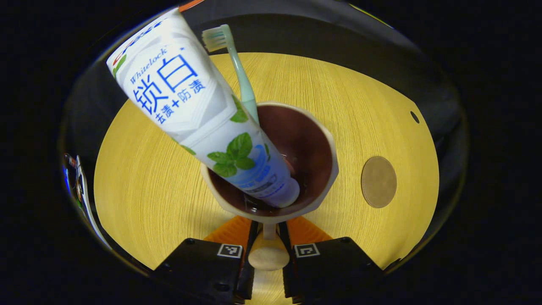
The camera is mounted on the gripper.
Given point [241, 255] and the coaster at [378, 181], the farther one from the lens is the coaster at [378, 181].
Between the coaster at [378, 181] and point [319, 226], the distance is 11.9 cm.
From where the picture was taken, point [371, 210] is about 14.1 cm away.
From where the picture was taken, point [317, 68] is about 23.7 cm away.
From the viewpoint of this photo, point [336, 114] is 19.0 cm away.
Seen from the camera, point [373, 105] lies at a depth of 20.6 cm.
